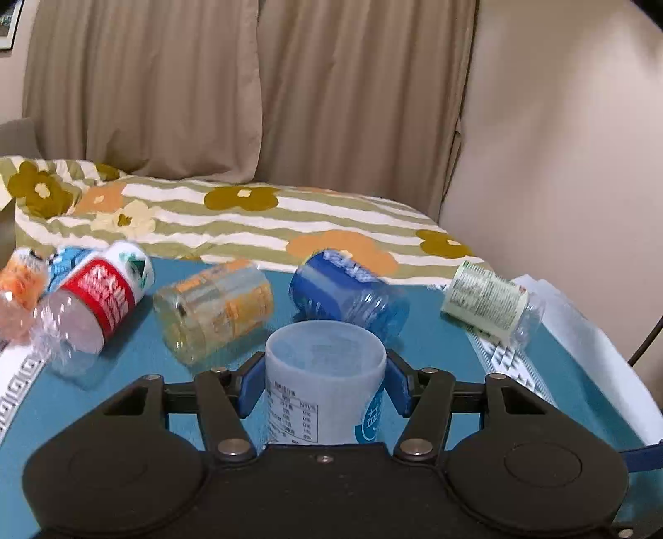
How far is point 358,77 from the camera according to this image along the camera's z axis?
109.7cm

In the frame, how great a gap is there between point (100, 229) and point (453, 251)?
1.06 meters

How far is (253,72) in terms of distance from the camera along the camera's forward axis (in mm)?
939

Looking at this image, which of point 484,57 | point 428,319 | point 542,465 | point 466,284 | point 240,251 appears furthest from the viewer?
point 484,57

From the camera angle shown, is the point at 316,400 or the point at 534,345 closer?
the point at 316,400

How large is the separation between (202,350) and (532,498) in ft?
0.66

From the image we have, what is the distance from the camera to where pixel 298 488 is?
4.9cm

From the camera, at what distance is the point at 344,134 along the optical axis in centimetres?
123.2

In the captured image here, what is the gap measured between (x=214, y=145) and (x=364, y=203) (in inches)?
26.53

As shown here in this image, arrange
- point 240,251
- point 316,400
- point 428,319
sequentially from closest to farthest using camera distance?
1. point 316,400
2. point 428,319
3. point 240,251

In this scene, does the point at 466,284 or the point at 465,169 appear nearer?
the point at 466,284

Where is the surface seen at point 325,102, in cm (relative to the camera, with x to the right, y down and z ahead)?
(0.5, -79.8, 116.2)

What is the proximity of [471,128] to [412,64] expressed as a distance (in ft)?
1.30

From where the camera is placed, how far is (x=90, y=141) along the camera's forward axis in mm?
1019

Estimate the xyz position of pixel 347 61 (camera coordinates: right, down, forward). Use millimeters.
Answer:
(97, -957, 1053)

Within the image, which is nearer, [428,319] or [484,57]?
[428,319]

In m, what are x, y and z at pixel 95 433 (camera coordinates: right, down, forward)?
(-0.056, 0.036, 0.053)

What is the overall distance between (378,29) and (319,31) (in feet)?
0.86

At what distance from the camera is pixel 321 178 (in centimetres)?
134.7

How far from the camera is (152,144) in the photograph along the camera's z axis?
1137 millimetres

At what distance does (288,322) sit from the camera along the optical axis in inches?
10.69

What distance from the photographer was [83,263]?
196 millimetres

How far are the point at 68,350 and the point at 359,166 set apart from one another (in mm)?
1359
